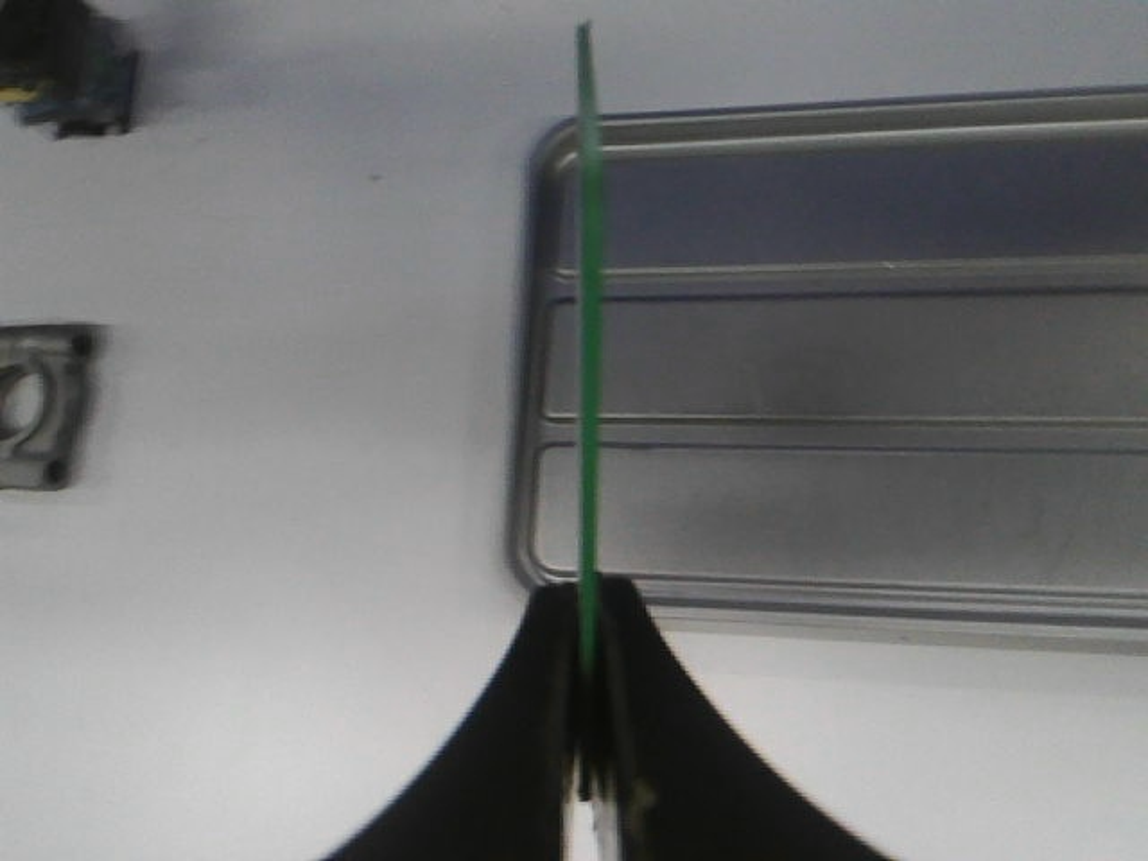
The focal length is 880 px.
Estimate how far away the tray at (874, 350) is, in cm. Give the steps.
Real span ≈ 14.4 cm
Edge pixels: (874, 103), (874, 619)
Span in pixels = 619 − 103 = 516 px
Depth = focal length × real span / span in pixels = 880 × 14.4 / 516 = 24.6 cm
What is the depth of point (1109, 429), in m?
0.232
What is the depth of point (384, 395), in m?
0.274
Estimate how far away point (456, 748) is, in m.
0.077
